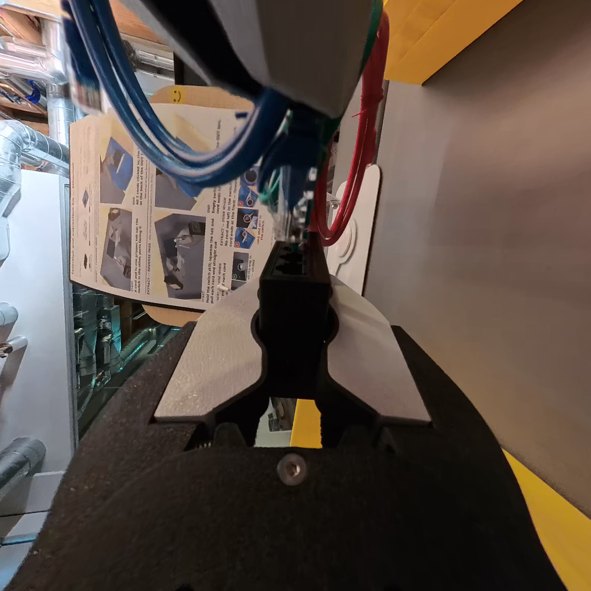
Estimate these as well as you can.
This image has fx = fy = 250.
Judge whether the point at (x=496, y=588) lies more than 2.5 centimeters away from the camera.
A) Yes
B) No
A
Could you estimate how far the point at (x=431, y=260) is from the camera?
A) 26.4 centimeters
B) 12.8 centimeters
A
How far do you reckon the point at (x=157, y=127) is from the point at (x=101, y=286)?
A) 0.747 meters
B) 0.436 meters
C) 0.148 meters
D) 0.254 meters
B
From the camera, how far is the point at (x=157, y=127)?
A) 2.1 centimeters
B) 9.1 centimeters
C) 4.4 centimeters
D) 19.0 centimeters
B
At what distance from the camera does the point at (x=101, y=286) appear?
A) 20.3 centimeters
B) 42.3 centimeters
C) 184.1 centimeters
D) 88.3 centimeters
B
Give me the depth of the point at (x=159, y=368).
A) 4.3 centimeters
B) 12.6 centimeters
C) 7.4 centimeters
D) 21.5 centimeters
C
